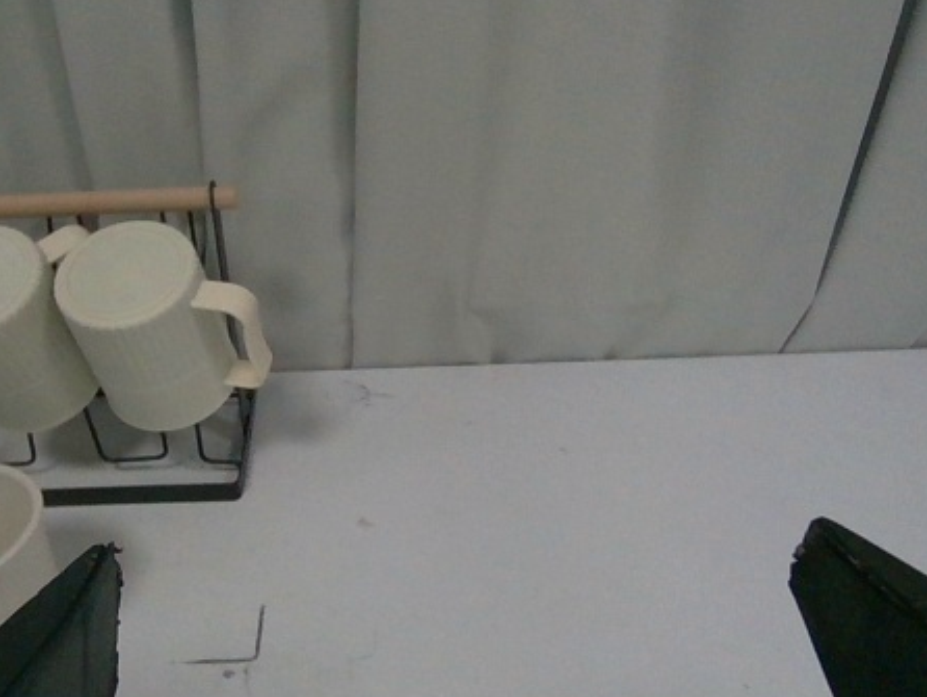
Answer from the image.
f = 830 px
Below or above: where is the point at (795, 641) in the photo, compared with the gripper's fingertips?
The point at (795, 641) appears below the gripper's fingertips in the photo.
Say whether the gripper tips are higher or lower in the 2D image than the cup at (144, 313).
The gripper tips are lower in the 2D image.
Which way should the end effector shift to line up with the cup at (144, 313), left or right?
To bring the tool in line with the cup at (144, 313), nudge it left.
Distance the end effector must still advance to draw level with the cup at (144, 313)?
Along the gripper's pointing direction, the cup at (144, 313) lies ahead of the fingertips by 28.7 centimetres.
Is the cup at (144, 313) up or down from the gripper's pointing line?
In the gripper frame, pointing straight at the cup at (144, 313) requires the gripper to move down.
